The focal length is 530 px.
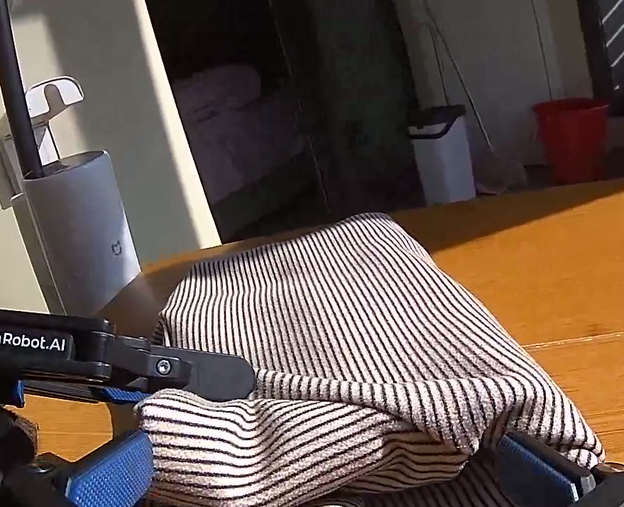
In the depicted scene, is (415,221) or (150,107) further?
(150,107)

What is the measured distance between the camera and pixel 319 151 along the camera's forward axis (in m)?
1.84

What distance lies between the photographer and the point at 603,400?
21.4 centimetres

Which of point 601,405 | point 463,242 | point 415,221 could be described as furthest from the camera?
point 415,221

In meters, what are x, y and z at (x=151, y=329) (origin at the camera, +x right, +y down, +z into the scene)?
(-0.139, 0.064, 0.443)

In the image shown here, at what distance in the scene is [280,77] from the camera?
96.84 inches

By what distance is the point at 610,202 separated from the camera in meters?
0.42

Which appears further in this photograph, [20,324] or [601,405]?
[601,405]

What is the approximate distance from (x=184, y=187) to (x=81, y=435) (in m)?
0.77

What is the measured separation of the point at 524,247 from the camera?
0.39m

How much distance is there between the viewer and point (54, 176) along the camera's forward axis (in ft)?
1.72

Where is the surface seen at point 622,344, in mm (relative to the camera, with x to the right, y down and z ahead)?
(167, 45, 247)

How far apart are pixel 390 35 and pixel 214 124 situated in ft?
3.10

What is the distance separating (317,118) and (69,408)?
1564 millimetres

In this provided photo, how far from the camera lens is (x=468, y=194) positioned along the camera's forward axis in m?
2.14

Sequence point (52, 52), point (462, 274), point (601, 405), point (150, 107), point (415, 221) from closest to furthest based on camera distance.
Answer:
point (601, 405) < point (462, 274) < point (415, 221) < point (52, 52) < point (150, 107)

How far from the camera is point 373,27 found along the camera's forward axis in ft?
7.60

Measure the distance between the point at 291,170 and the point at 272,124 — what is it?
0.25 metres

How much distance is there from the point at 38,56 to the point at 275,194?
1.71 m

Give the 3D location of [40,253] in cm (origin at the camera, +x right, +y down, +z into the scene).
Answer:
(-32.7, -0.7, 58.3)

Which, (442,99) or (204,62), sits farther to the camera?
(442,99)

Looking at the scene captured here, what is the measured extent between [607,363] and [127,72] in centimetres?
93.4

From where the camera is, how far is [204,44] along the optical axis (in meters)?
2.06
